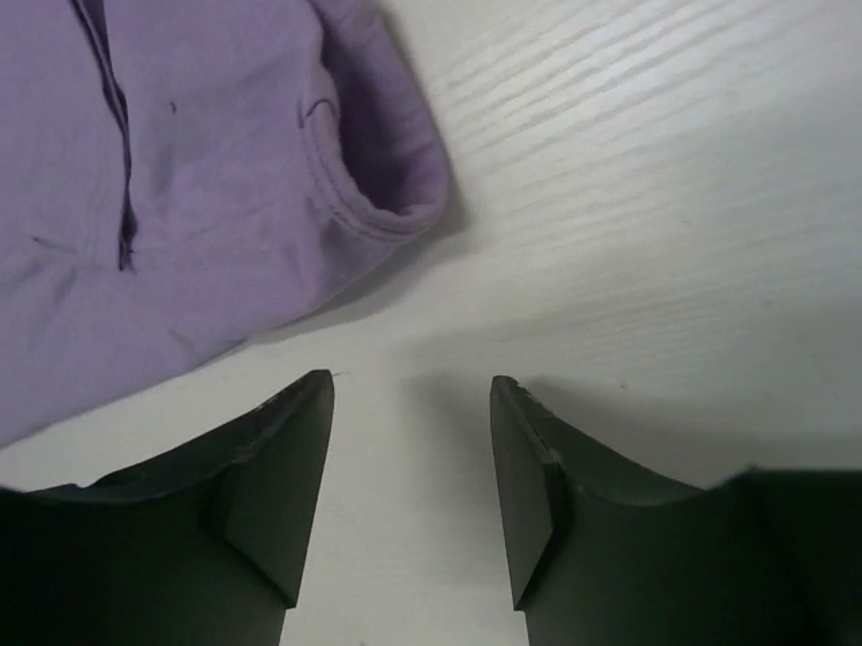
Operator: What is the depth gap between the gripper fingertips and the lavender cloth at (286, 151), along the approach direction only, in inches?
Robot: About 3.0 in.
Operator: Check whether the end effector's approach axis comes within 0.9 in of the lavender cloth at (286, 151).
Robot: No.
